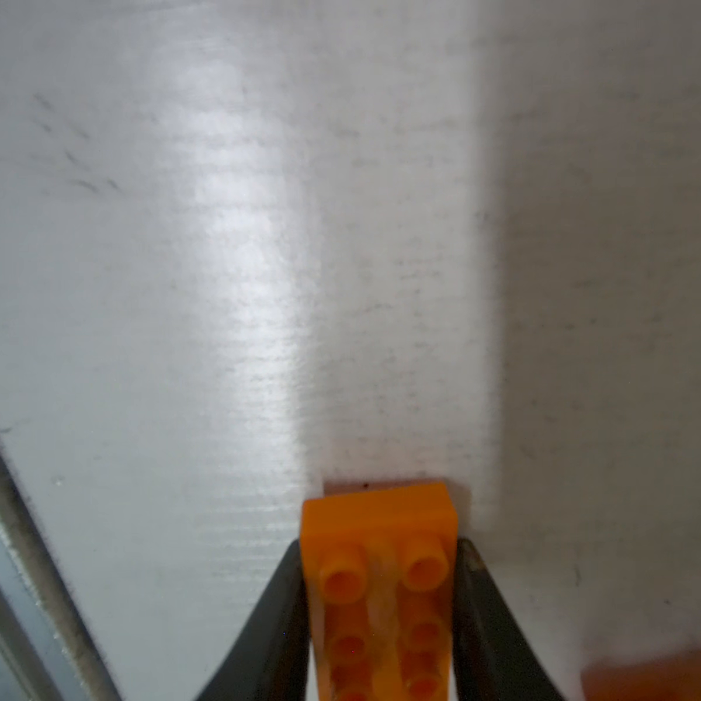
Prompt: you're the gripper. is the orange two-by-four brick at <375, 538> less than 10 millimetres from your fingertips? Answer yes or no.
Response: No

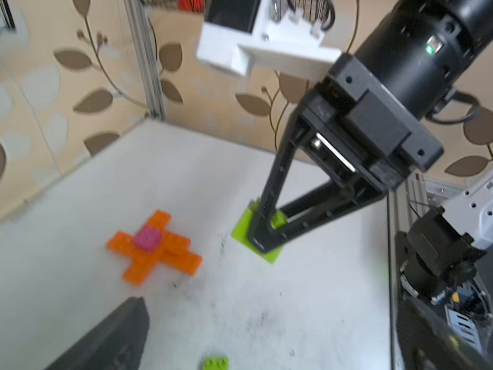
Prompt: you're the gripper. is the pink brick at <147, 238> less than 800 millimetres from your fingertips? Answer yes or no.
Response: Yes

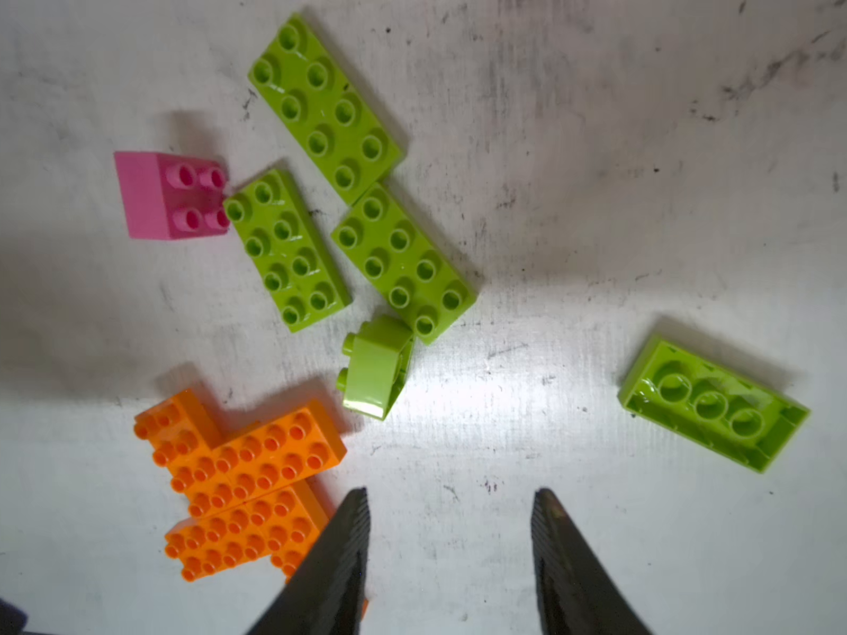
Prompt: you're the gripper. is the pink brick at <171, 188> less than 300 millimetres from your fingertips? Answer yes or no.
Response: Yes

